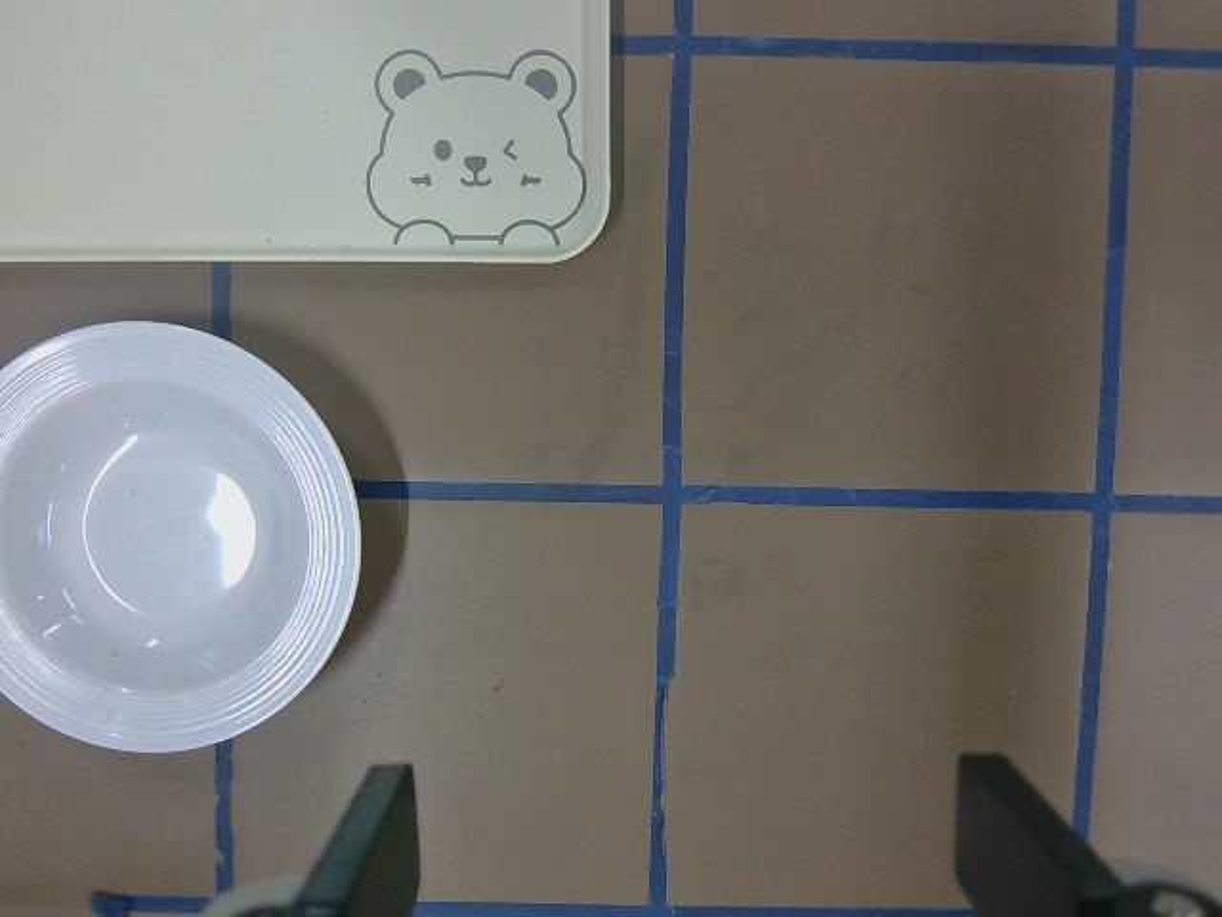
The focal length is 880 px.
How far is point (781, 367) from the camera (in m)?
0.482
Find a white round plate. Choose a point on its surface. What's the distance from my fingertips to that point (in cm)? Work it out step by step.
Where the fingertips would meet: pixel (682, 784), depth ≈ 16.0 cm
White round plate: pixel (180, 524), depth ≈ 47.9 cm
Ahead = object depth - fingertip depth = 47.9 - 16.0 = 31.9 cm
Right of the fingertips ≈ -25.1 cm
Down from the fingertips ≈ -2.1 cm
Total distance = √(ahead² + right² + down²) = √(31.9² + (-25.1)² + (-2.1)²) = 40.6 cm
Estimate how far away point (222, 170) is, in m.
0.468
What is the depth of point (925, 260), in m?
0.478
